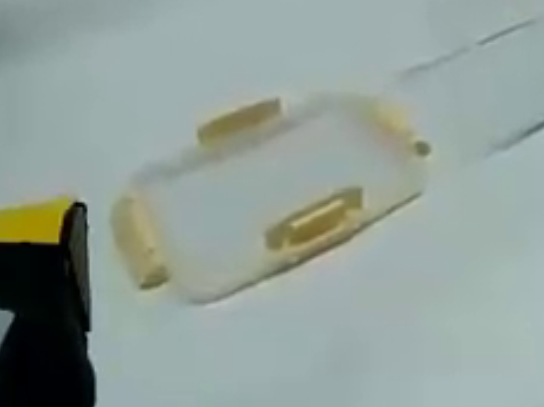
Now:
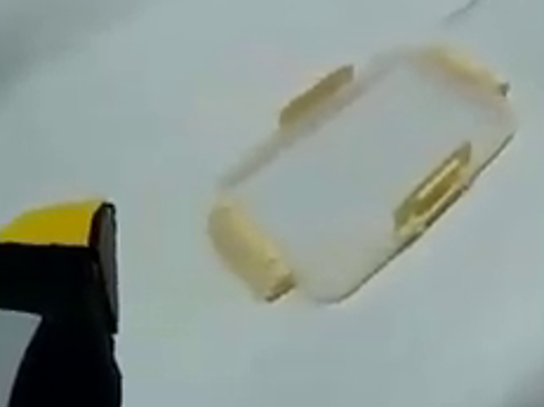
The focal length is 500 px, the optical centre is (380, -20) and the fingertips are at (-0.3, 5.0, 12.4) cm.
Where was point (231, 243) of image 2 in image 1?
[125, 229]
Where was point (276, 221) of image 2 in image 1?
[173, 222]
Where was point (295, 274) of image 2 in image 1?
[169, 268]
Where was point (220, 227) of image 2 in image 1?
[120, 214]
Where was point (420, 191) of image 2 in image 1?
[296, 220]
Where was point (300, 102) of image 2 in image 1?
[221, 123]
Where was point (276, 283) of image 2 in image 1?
[150, 272]
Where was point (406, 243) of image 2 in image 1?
[286, 266]
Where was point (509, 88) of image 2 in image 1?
[430, 149]
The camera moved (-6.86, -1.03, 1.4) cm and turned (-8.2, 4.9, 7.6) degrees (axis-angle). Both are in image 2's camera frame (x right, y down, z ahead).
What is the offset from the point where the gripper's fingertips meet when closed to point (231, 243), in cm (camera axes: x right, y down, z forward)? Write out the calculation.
In image 1: (125, 229)
Lens distortion: too large to triangulate
Depth ≈ 23.6 cm
Right of the camera ≈ -8.0 cm
Down from the camera ≈ 14.3 cm
From the fingertips = (right, down, depth) − fingertips = (-8.0, 14.3, 23.6) − (-0.3, 5.0, 12.4) = (-7.7, 9.3, 11.2) cm
Would closing now pinch that exact spot? no
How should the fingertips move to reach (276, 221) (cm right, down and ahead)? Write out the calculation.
In image 1: (173, 222)
Lens distortion: too large to triangulate
Depth ≈ 25.3 cm
Right of the camera ≈ -5.8 cm
Down from the camera ≈ 13.5 cm
From the fingertips = (right, down, depth) − fingertips = (-5.8, 13.5, 25.3) − (-0.3, 5.0, 12.4) = (-5.5, 8.5, 12.9) cm
Would closing now pinch that exact spot? no
